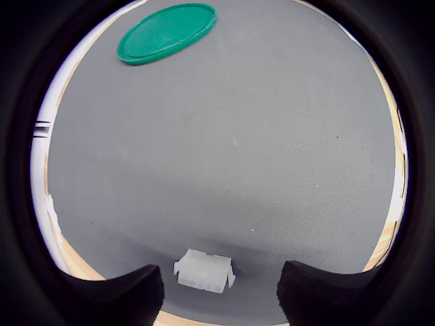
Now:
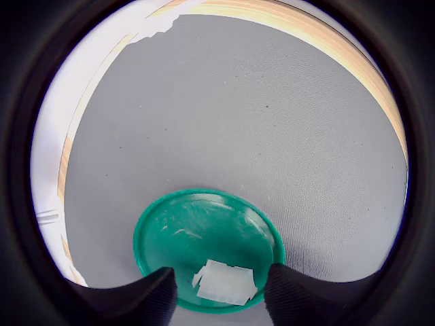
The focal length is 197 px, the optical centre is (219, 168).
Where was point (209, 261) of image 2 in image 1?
moved
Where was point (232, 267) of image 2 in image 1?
moved
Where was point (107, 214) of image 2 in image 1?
[101, 54]
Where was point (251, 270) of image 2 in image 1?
moved
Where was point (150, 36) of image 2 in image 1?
[135, 7]
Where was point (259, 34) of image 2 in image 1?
out of view
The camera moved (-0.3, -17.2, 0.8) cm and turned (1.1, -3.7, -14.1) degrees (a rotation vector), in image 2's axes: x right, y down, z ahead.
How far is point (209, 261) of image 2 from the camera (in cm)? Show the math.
Match in image 1: it moved, so can't triangulate
Estimated depth ≈ 8.8 cm
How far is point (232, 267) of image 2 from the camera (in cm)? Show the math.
Match in image 1: it moved, so can't triangulate
Estimated depth ≈ 8.6 cm
